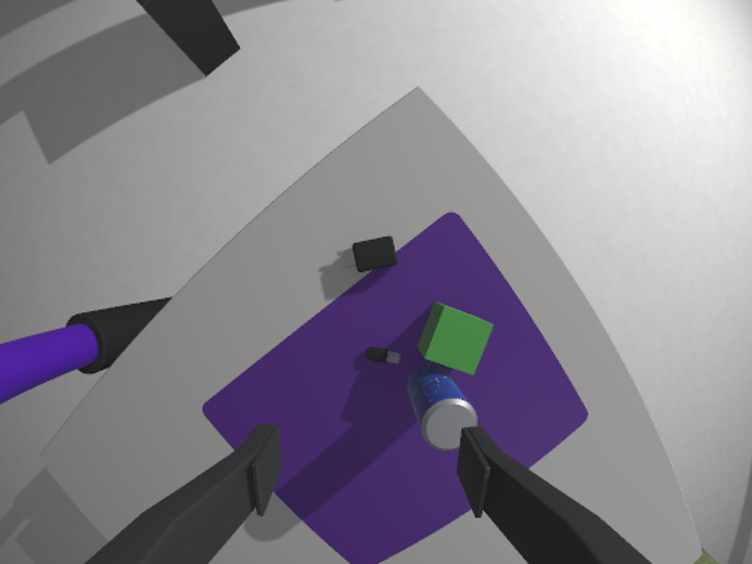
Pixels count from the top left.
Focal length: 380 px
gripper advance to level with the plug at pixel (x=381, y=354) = 288 mm
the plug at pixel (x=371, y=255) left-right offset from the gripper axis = right by 5 mm
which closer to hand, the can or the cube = the can
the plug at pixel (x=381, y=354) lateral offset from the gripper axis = right by 18 mm
